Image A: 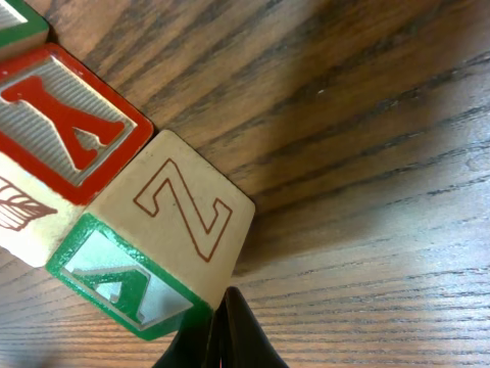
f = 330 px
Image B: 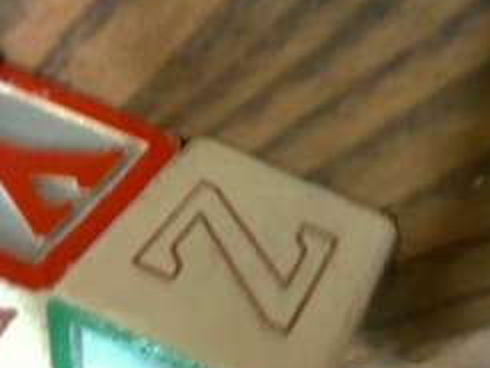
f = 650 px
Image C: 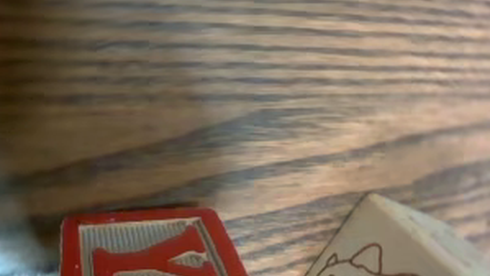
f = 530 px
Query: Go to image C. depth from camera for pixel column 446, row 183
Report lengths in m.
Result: Around 0.139 meters
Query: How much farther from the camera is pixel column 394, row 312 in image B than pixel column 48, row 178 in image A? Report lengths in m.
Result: 0.038 meters
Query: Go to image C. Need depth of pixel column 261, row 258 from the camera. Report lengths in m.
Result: Around 0.125 meters
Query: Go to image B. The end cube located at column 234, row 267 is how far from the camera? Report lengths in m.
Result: Around 0.076 meters
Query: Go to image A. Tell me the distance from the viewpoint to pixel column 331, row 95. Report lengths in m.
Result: Around 0.063 meters
